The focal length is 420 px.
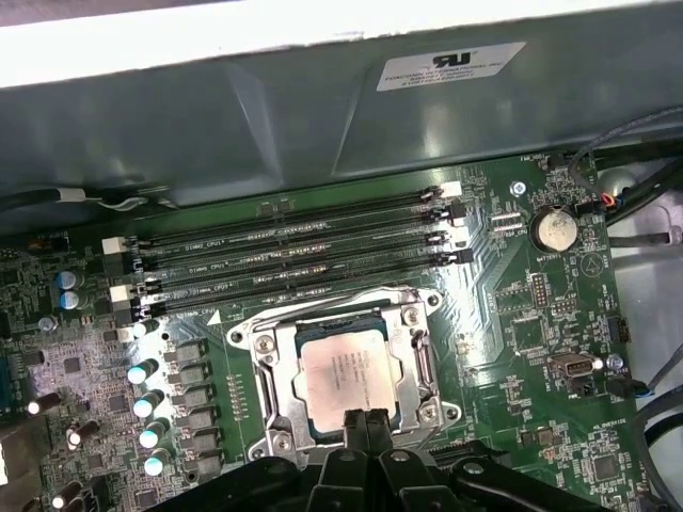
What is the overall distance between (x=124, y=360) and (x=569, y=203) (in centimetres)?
23.1

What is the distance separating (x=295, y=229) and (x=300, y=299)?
0.033 meters

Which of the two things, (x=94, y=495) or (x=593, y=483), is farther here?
(x=593, y=483)

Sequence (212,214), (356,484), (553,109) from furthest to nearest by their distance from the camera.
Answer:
(212,214) > (553,109) > (356,484)

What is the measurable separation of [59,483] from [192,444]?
0.065 metres

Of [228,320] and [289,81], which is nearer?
[289,81]

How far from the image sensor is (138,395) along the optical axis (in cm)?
19.5

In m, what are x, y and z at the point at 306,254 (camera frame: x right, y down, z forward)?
(-0.016, -0.004, 0.200)

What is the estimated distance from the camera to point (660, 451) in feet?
0.751

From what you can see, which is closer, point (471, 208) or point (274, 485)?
point (274, 485)

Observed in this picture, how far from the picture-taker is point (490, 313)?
0.690 feet

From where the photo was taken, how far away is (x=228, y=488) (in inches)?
3.68

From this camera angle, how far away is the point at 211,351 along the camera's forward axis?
19.8 cm

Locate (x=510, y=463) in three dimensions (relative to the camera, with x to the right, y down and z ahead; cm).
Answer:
(8.4, 9.9, 20.6)

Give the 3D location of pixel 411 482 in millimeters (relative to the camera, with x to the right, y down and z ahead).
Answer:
(16, 50, 94)

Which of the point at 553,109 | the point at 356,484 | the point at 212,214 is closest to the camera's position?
the point at 356,484

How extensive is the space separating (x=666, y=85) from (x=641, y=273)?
0.414ft

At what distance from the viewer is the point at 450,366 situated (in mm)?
208

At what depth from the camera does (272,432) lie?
197mm

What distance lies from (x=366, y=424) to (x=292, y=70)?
0.111 m

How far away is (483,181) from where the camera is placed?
0.211m

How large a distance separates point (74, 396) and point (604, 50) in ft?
0.779

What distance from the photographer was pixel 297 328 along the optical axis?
0.197 m
